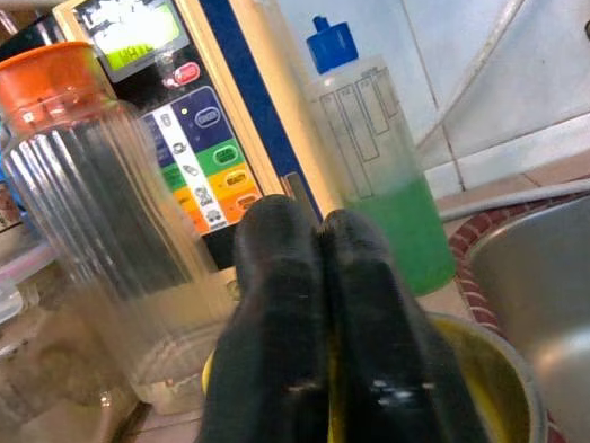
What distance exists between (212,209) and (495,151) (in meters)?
0.305

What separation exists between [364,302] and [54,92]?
26.9 cm

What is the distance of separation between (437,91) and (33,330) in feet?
1.331

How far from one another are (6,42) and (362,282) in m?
0.380

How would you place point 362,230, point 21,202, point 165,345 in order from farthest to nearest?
1. point 165,345
2. point 21,202
3. point 362,230

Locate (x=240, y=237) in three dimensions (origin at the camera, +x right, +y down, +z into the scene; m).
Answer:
(-0.011, 0.003, 0.089)

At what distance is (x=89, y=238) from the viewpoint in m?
0.288

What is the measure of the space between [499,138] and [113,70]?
1.215 ft

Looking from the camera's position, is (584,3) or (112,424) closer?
(112,424)

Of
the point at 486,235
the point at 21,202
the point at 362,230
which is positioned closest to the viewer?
the point at 362,230

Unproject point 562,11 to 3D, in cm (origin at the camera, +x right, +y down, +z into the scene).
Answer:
(24.9, -19.6, 42.1)

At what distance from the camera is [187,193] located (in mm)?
339

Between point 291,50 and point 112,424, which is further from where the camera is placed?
point 291,50

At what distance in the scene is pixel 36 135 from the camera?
263 millimetres

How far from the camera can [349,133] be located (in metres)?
0.303

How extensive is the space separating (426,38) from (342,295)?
440 mm

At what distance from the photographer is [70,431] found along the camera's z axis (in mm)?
272

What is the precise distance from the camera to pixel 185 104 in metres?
0.315

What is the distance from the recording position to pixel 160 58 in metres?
0.308

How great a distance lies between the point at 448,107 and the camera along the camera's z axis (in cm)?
44.9

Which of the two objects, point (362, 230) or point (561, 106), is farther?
point (561, 106)

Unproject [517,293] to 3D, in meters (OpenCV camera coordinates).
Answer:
(0.194, 0.063, 0.402)

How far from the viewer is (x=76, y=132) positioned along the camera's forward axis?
271mm
